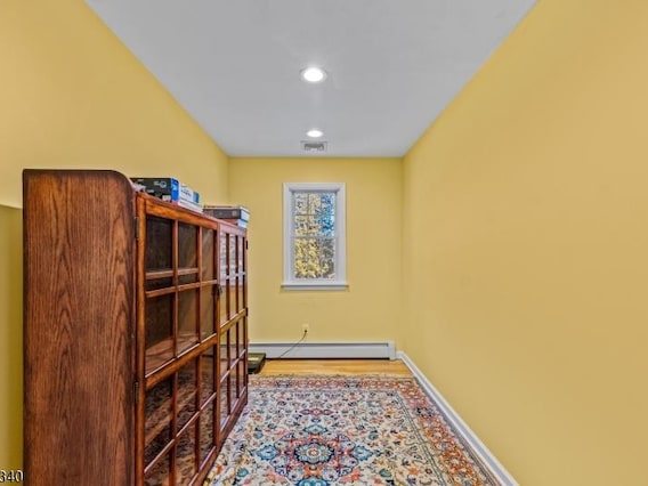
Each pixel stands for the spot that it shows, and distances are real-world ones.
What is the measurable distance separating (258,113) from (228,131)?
0.55m

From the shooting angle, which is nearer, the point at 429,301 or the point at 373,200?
the point at 429,301

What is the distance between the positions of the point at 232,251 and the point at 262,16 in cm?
145

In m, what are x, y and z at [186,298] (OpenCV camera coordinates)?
(-0.65, 0.26, 1.72)

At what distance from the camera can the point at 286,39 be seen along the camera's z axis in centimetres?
183

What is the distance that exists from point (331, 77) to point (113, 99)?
3.96 feet

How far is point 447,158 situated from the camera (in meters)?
2.68

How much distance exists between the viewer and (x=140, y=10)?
1598 millimetres

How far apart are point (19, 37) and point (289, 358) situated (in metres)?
3.53

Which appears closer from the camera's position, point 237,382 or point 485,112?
point 485,112

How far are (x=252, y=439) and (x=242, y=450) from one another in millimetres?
123

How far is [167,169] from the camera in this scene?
245cm

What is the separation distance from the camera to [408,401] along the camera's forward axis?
2900 mm

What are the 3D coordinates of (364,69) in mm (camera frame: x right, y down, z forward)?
(239, -1023, 2124)

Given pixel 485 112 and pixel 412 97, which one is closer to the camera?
pixel 485 112

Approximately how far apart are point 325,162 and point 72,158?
2861 millimetres

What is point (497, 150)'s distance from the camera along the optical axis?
6.29 ft

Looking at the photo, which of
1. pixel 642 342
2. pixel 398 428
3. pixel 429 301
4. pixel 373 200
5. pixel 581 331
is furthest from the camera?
pixel 373 200

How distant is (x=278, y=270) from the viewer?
163 inches

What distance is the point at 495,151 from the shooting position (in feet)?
6.37

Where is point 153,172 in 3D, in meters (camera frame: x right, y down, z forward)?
(-1.05, -0.43, 2.24)

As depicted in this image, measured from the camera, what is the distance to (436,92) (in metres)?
2.44

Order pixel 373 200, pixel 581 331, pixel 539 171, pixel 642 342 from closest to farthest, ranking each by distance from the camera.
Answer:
1. pixel 642 342
2. pixel 581 331
3. pixel 539 171
4. pixel 373 200
